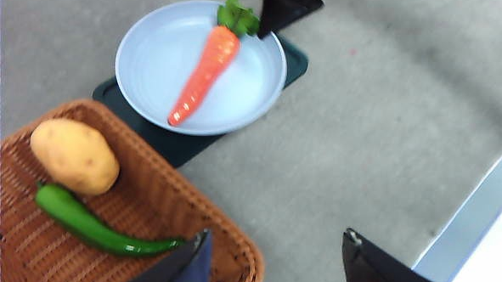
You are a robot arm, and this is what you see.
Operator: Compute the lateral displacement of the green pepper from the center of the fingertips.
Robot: left 180 millimetres
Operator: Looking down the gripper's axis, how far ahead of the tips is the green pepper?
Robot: about 221 millimetres
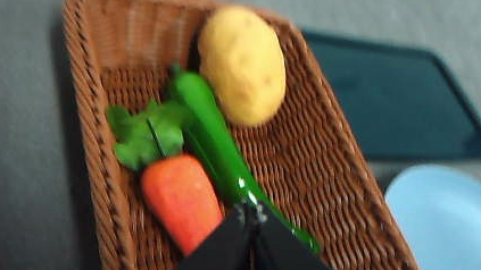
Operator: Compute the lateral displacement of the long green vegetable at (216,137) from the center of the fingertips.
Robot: left 24 millimetres
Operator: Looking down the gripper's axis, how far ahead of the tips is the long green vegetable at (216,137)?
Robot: about 208 millimetres
